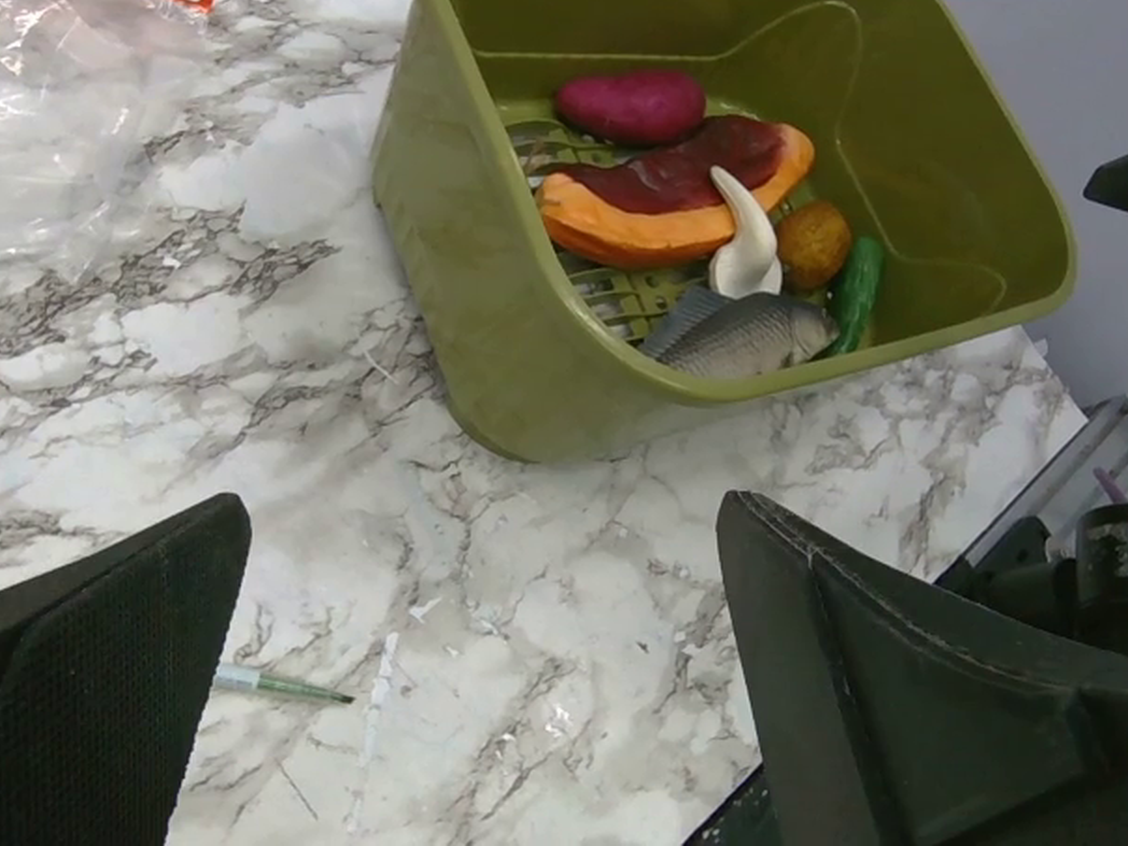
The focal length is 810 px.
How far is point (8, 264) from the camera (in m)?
0.39
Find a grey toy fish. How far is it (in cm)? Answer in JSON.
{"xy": [725, 340], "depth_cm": 48.7}
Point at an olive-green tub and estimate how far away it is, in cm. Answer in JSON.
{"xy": [813, 34], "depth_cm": 56.7}
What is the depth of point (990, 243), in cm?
51.7
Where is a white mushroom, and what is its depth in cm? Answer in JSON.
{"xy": [747, 271], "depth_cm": 52.4}
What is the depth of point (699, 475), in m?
0.51
